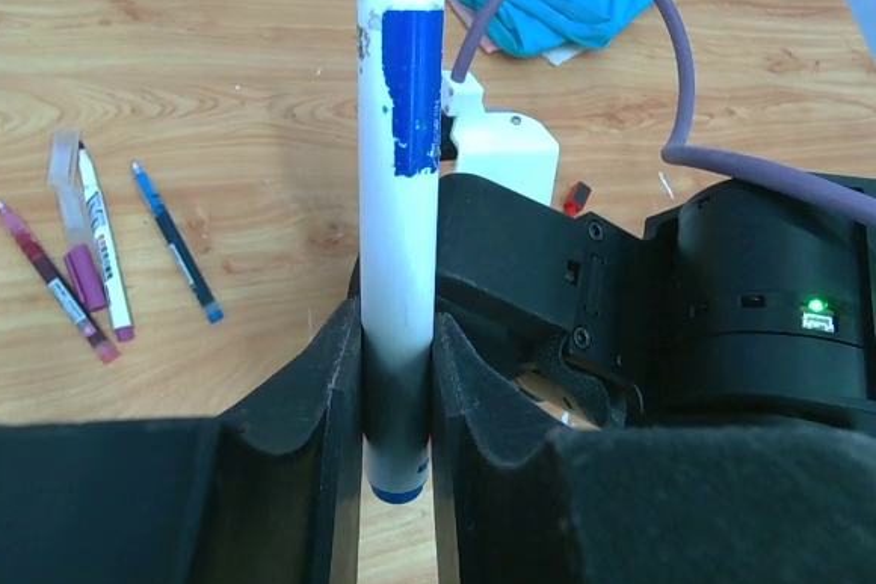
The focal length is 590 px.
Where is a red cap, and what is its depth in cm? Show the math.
Position in the image: (79, 261)
Opposite edges: (74, 248), (98, 310)
Size in pixels = √((98 - 74)² + (310 - 248)²) = 66 px
True size ≈ 4.1 cm
Distance from the camera = focal length · true size / size in pixels = 590 · 4.1 / 66 = 36.7 cm
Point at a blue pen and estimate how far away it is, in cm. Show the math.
Position in the image: (175, 243)
Opposite edges: (133, 164), (218, 320)
Size in pixels = √((218 - 133)² + (320 - 164)²) = 178 px
True size ≈ 11.9 cm
Distance from the camera = focal length · true size / size in pixels = 590 · 11.9 / 178 = 39.4 cm
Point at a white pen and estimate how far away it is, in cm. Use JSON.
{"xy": [106, 246], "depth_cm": 36.3}
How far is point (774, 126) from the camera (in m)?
0.60
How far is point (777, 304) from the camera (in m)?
0.15
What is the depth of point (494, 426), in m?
0.08
